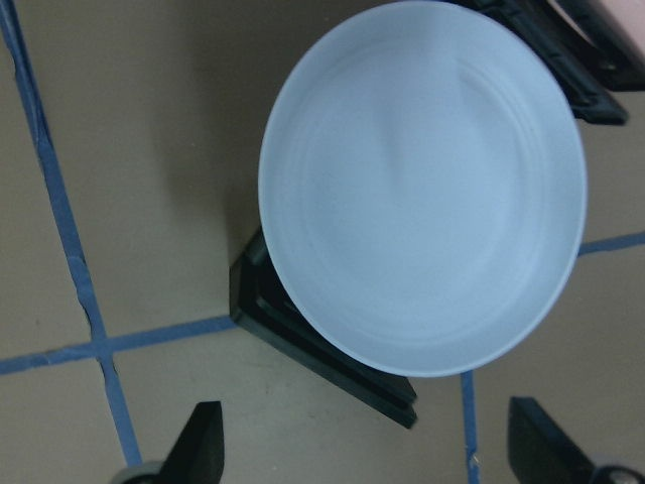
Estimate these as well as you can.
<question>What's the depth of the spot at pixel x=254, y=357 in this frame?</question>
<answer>It's about 31.1 centimetres away.</answer>
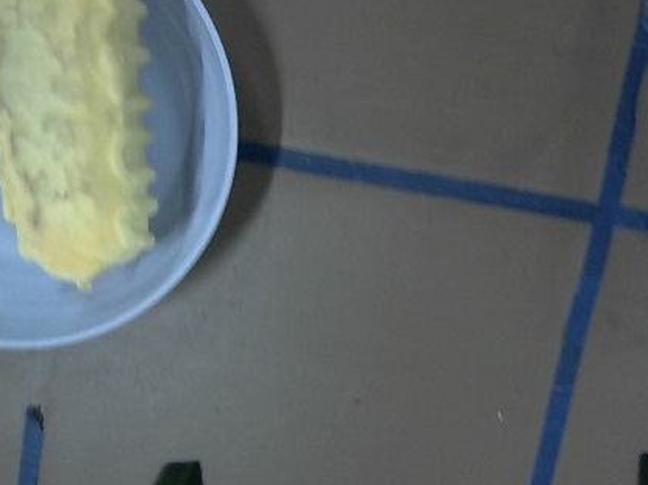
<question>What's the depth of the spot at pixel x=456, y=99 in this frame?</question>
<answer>It's about 31.9 centimetres away.</answer>
